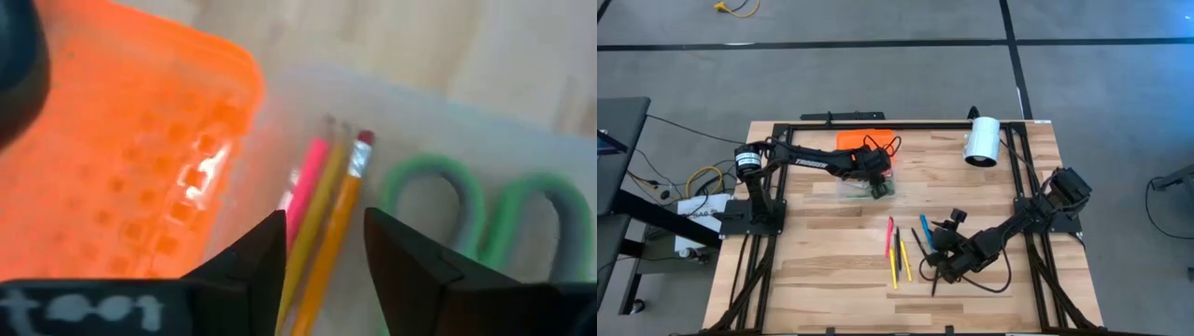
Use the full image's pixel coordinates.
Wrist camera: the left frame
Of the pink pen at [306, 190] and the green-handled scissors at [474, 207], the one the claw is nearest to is the pink pen.
